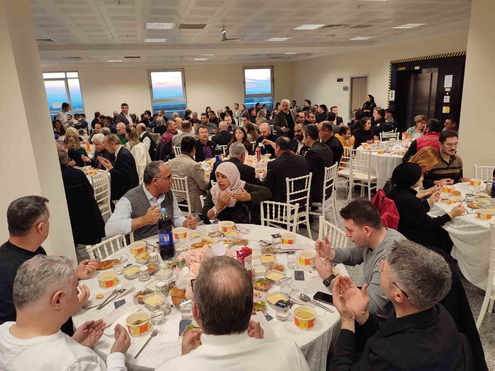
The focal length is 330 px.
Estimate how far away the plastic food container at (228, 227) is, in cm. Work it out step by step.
Endpoints: (219, 227), (235, 227)
Real span ≈ 13.3 cm
Apparent span = 235 - 219 = 16 px
Depth = focal length * real span / apparent span = 330 * 13.3 / 16 = 274.3 cm
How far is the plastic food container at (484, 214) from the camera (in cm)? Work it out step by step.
Endpoints: (476, 214), (492, 214)
Real span ≈ 14.5 cm
Apparent span = 492 - 476 = 16 px
Depth = focal length * real span / apparent span = 330 * 14.5 / 16 = 299.1 cm
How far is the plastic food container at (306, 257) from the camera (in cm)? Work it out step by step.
Endpoints: (297, 255), (315, 255)
Real span ≈ 12.6 cm
Apparent span = 315 - 297 = 18 px
Depth = focal length * real span / apparent span = 330 * 12.6 / 18 = 231.0 cm
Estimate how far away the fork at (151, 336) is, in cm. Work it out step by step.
Endpoints: (159, 325), (136, 358)
Real span ≈ 20.4 cm
Apparent span = sqrt((159 - 136)^2 + (358 - 325)^2) = 40 px
Depth = focal length * real span / apparent span = 330 * 20.4 / 40 = 168.3 cm
